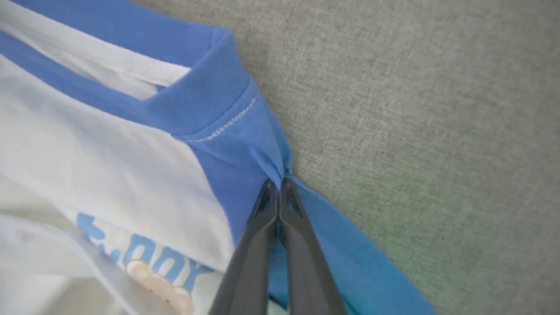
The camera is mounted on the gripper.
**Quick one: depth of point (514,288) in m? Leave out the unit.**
0.084

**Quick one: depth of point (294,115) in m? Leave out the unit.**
0.097

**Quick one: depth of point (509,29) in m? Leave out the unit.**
0.078

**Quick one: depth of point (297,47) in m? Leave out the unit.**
0.095

